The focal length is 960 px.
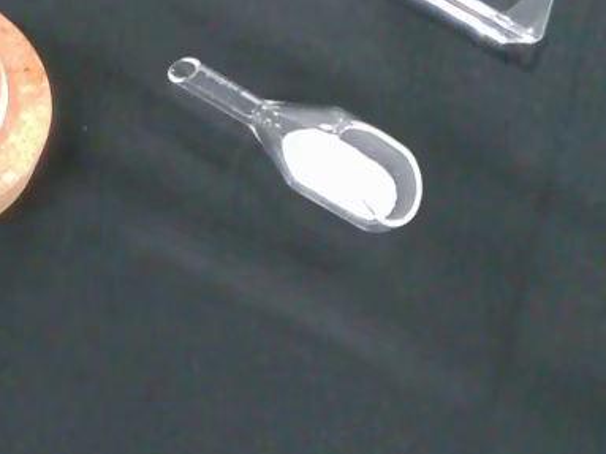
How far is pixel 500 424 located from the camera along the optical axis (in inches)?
14.99

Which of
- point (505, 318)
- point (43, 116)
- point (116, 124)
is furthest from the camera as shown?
point (505, 318)

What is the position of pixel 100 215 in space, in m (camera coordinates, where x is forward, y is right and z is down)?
(0.338, -0.072, -0.004)

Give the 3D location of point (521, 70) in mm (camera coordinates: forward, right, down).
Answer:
(437, 96, -70)

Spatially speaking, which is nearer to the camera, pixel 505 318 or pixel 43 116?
pixel 43 116

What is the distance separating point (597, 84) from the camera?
45.2 centimetres

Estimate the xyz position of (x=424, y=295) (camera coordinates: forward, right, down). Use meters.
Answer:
(0.383, 0.047, 0.027)

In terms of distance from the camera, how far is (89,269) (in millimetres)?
331

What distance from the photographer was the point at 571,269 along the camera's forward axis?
416mm

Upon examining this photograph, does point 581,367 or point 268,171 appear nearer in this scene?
point 268,171

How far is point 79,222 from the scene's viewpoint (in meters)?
0.335

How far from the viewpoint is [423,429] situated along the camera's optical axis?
367 mm

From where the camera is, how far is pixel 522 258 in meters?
0.407

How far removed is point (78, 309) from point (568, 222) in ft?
0.704

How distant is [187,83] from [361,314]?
10.9 cm

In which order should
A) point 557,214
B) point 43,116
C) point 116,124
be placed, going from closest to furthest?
point 43,116 → point 116,124 → point 557,214

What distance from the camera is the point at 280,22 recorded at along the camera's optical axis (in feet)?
1.288

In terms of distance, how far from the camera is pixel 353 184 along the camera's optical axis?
0.369 meters

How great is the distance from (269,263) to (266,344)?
0.030 m

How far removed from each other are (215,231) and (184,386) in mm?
58

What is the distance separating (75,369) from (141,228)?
56mm

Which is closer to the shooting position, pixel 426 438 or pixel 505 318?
pixel 426 438

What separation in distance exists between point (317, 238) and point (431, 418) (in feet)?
0.261
